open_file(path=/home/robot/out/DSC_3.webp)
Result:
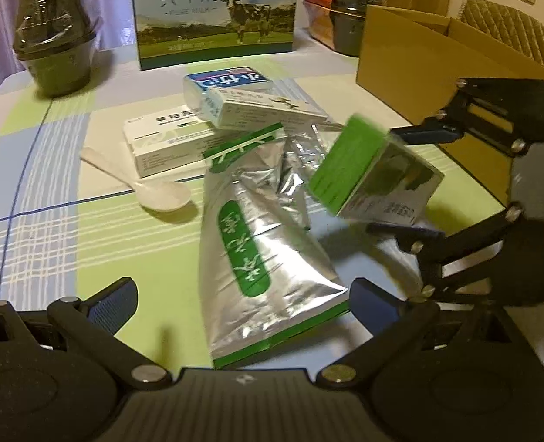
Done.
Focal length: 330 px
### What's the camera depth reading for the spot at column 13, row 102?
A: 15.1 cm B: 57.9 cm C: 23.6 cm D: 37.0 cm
D

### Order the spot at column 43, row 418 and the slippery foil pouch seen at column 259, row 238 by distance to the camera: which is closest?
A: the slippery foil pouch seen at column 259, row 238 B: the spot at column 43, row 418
B

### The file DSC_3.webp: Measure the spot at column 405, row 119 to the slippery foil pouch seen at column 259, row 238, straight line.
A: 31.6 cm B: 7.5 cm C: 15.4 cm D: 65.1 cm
A

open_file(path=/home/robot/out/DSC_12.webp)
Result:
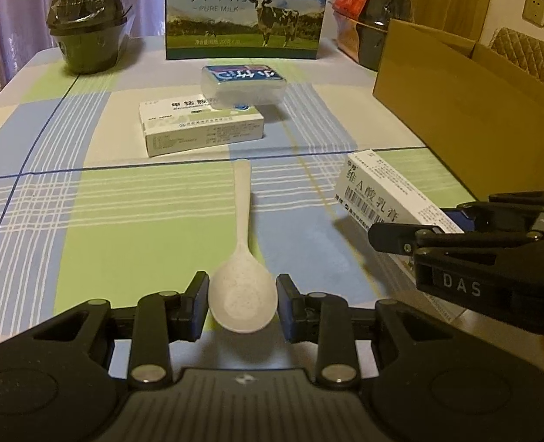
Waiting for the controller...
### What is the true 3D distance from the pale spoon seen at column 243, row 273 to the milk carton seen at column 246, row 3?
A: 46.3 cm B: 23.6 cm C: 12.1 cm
A

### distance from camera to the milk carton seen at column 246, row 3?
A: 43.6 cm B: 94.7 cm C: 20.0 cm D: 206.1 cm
A

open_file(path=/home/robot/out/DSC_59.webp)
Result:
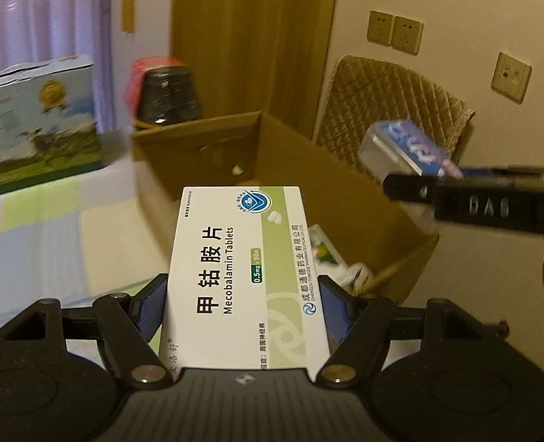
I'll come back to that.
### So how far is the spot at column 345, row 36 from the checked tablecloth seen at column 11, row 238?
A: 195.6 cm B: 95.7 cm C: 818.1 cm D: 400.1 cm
B

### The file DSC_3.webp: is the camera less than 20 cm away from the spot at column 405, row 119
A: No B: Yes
A

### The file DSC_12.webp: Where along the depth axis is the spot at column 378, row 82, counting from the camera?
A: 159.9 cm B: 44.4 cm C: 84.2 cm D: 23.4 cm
B

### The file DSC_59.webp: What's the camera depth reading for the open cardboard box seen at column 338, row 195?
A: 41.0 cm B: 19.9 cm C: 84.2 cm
A

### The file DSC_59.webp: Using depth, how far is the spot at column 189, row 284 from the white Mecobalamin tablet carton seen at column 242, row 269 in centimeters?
2.5 cm

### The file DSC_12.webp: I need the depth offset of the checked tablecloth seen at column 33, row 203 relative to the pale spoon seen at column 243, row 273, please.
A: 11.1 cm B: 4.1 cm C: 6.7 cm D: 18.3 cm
C

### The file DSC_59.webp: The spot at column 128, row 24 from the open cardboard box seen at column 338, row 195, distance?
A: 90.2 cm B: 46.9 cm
A

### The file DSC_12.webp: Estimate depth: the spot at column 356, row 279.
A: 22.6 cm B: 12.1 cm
A

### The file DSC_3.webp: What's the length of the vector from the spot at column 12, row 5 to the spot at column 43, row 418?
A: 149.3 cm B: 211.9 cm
A

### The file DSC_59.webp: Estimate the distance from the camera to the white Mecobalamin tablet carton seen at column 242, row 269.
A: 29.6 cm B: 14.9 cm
B

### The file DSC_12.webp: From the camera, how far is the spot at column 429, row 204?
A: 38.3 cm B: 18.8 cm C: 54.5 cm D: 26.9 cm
B

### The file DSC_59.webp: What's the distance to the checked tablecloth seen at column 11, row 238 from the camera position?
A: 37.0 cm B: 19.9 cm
A

